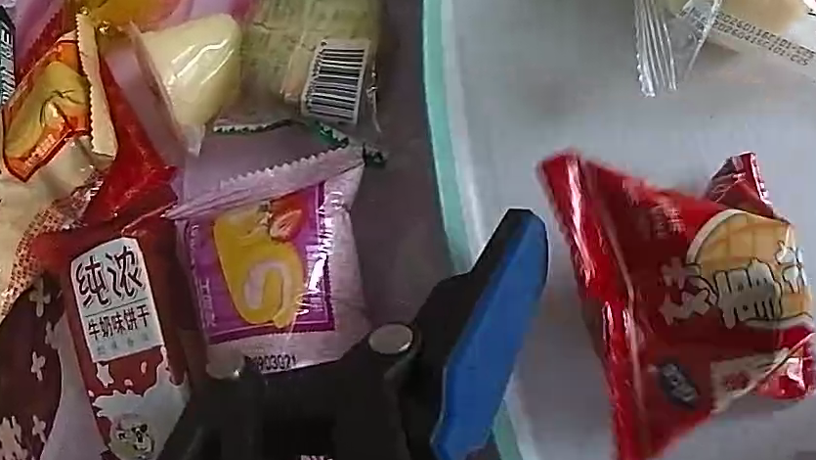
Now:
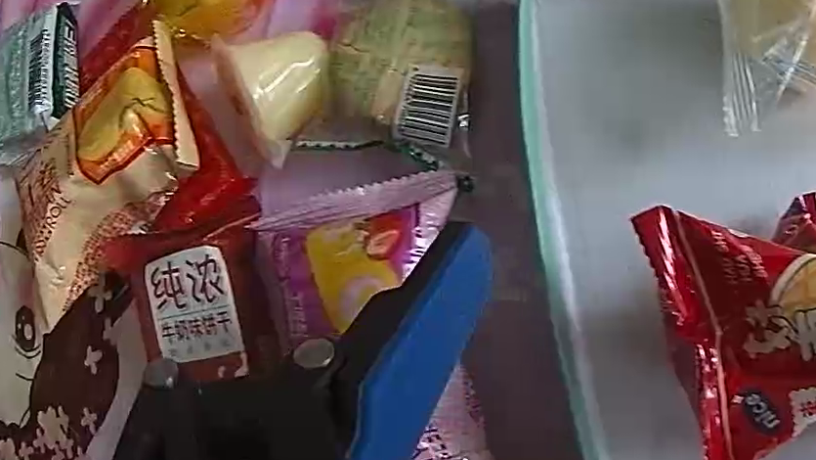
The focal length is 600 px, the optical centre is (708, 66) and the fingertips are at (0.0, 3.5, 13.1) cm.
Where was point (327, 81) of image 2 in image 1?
[239, 62]
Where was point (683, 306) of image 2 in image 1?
[592, 265]
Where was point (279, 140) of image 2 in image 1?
[193, 125]
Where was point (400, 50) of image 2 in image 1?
[309, 25]
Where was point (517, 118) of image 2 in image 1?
[421, 86]
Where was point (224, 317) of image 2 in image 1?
[143, 311]
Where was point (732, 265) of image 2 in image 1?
[645, 219]
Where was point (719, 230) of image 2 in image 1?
[632, 181]
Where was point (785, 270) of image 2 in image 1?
[704, 225]
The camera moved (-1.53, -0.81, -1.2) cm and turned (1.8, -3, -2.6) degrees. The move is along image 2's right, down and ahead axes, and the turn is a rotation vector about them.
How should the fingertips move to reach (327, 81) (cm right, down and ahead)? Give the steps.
In image 1: (239, 62)
Lens distortion: too large to triangulate
Depth ≈ 16.2 cm
Right of the camera ≈ -12.0 cm
Down from the camera ≈ 0.5 cm
From the fingertips = (right, down, depth) - fingertips = (-12.0, 0.5, 16.2) - (0.0, 3.5, 13.1) = (-12.0, -3.0, 3.1) cm
Between the fingers? no
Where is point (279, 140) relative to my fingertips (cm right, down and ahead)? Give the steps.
In image 1: (193, 125)
Lens distortion: too large to triangulate
Depth ≈ 14.8 cm
Right of the camera ≈ -13.1 cm
Down from the camera ≈ 2.2 cm
From the fingertips = (right, down, depth) - fingertips = (-13.1, 2.2, 14.8) - (0.0, 3.5, 13.1) = (-13.1, -1.3, 1.7) cm
Between the fingers? no
